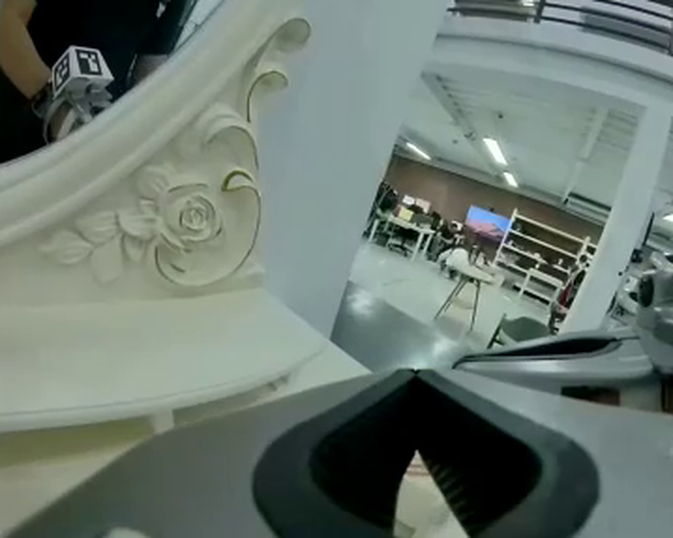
**How far from the camera would you say point (563, 113) is (inches)?**
81.4

**How far from the camera would you say point (300, 165) is (inches)?**
16.3

**How far from the camera would you say point (649, 40) is (inches)?**
36.8

**How far from the camera would you say point (486, 81) is (inches)?**
79.7

